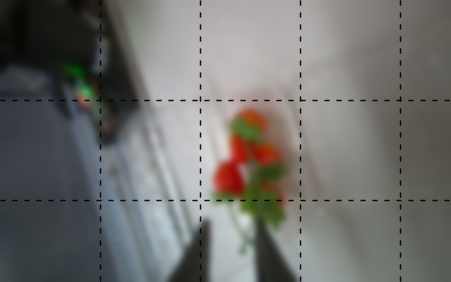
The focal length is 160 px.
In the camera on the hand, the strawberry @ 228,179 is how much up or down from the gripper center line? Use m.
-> Up 0.015 m
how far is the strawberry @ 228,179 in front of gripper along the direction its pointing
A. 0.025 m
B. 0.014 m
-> A.
